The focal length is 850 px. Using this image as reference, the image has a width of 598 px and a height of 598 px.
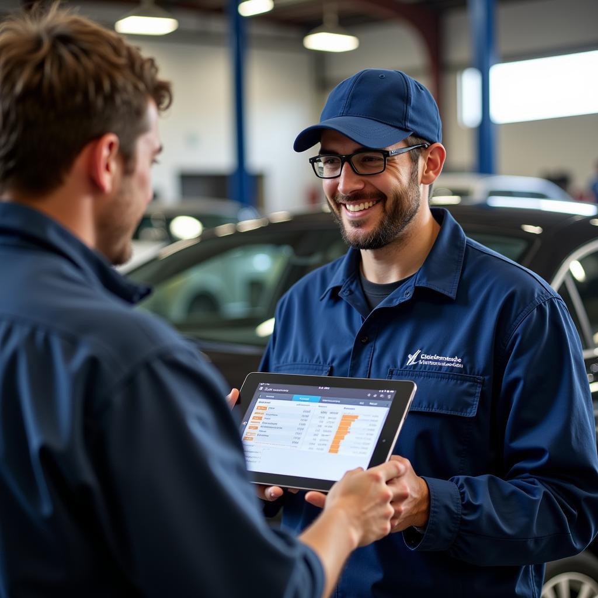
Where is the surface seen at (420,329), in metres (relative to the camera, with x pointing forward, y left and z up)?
(1.86, -0.27, -0.07)

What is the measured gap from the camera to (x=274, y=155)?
2098 centimetres

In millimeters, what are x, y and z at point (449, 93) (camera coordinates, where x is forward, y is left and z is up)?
(19469, -3449, 4704)

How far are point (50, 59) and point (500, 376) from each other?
1097 millimetres

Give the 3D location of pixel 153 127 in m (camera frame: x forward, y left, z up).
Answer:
(1.23, 0.21, 0.25)

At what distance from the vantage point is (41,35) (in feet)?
3.76

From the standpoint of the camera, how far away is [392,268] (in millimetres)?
2020

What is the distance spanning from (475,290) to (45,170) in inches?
40.6

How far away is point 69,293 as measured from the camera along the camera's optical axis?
3.45ft

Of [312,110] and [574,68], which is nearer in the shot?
[574,68]

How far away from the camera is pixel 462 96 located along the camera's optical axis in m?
19.3

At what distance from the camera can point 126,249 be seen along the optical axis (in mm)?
1230

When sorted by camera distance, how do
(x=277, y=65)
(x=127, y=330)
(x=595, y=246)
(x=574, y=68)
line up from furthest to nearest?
(x=277, y=65), (x=574, y=68), (x=595, y=246), (x=127, y=330)

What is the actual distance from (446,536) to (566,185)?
15.5 meters

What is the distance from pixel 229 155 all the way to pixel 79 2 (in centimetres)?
482

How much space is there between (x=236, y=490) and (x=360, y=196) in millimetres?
1097

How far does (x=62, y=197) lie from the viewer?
1.12 m

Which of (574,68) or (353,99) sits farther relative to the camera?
(574,68)

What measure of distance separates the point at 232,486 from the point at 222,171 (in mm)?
19624

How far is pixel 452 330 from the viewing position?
1826 mm

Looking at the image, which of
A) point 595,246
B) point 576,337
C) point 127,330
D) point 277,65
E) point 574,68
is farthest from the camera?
point 277,65

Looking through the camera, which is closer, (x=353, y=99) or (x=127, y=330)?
(x=127, y=330)

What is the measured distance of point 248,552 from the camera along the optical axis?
1031 millimetres
